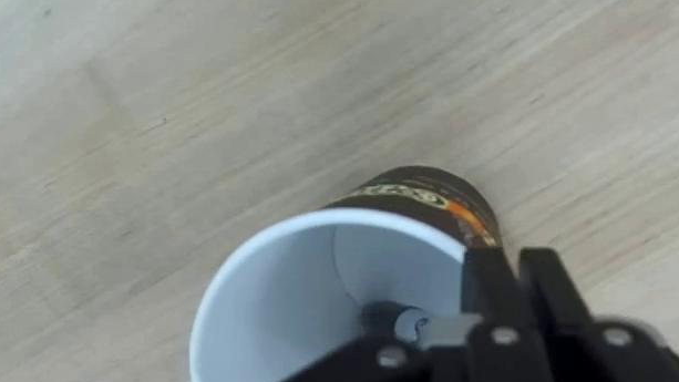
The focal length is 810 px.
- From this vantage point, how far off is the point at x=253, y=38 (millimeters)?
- 295 mm
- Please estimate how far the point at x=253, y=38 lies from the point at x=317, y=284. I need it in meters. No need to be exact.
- 0.09 m
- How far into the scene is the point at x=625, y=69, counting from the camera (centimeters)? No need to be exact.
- 27 cm
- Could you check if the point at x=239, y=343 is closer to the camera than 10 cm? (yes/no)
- no
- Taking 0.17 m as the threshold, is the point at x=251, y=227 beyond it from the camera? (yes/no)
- yes
